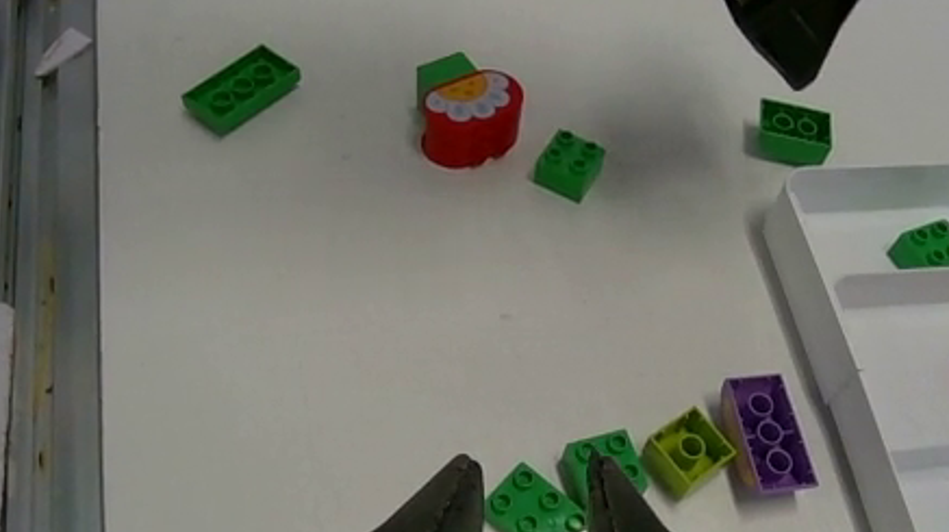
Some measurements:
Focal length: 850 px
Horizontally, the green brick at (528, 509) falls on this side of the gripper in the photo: left
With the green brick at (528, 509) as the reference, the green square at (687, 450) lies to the right in the picture.
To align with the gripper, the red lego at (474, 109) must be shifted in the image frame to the right.
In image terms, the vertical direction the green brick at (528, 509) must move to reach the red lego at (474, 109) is up.
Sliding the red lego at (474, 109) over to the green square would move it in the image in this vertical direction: down.
